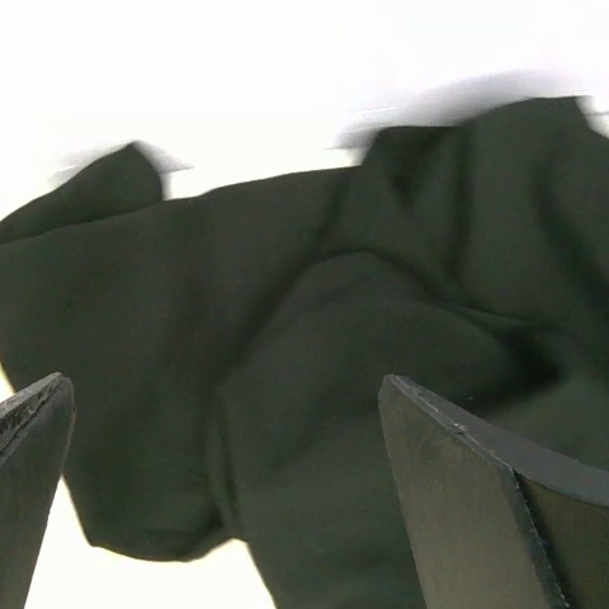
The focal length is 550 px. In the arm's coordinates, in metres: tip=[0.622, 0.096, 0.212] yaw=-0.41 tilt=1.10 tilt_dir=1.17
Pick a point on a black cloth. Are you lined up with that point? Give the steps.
Black cloth: at (499, 265)
Where the gripper would land if it went straight down: (237, 410)
Error right in the image ≈ 0.140 m
Error up in the image ≈ 0.075 m
Image right, in the arm's axes = (cos(yaw), sin(yaw)) = (cos(-0.41), sin(-0.41)) = (0.917, -0.399)
Image up, in the arm's axes = (-sin(yaw), cos(yaw)) = (0.399, 0.917)
Move = error right × image right + error up × image up = 0.140 × (0.917, -0.399) + 0.075 × (0.399, 0.917) = (0.158, 0.013) m
Target = tip + move = (0.622, 0.096) + (0.158, 0.013) = (0.780, 0.109) m
Distance to move = √(0.158² + 0.013²) = 0.159 m
Lined up (within 0.02 m)? 0.159 ≥ 0.02, so no
